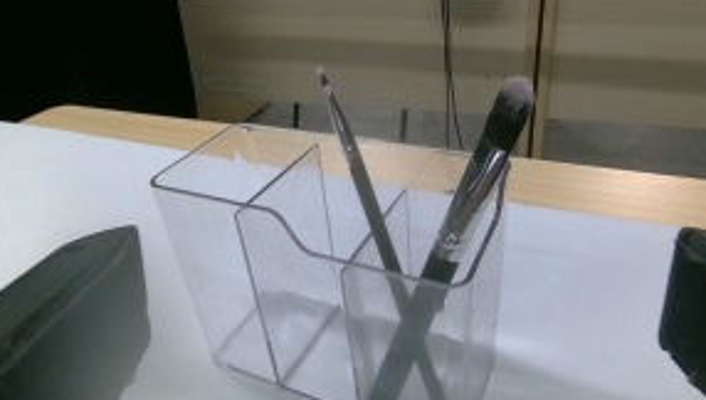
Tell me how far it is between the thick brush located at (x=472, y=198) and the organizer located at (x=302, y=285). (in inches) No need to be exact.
3

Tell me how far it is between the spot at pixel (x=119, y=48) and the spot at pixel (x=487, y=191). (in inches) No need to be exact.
56

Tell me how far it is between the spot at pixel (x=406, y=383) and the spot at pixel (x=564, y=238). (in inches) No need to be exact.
6

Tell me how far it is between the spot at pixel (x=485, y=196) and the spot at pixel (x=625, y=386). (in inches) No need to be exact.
4

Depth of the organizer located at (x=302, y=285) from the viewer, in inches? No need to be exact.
8

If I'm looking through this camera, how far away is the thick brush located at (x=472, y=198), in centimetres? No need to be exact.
19

